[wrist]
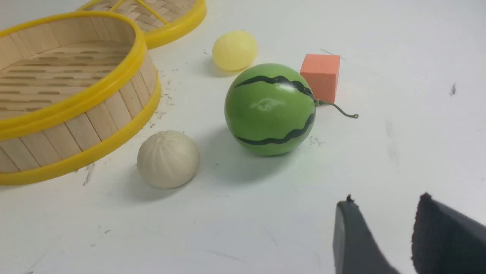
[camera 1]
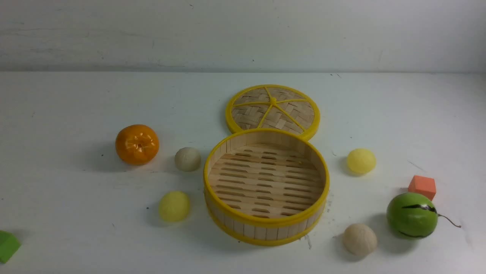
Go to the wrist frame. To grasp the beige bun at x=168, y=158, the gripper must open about 5.0 cm.
